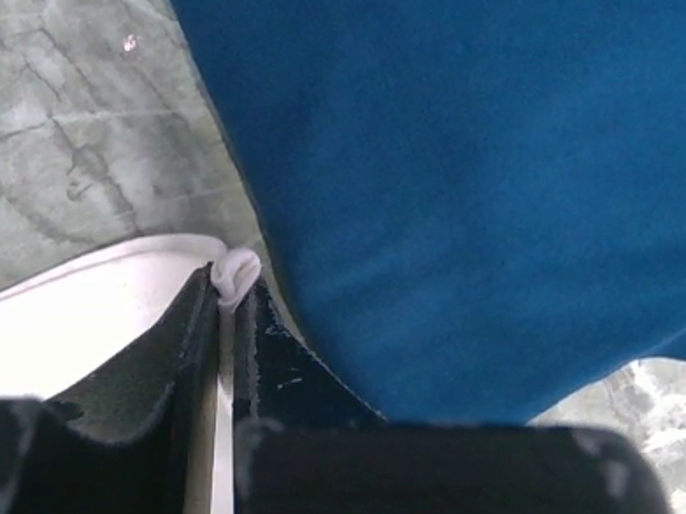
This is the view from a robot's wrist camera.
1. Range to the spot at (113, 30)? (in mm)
147
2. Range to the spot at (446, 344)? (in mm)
181
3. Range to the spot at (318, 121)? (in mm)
143
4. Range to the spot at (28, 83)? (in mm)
144
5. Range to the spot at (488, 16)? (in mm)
145
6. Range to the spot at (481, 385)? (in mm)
189
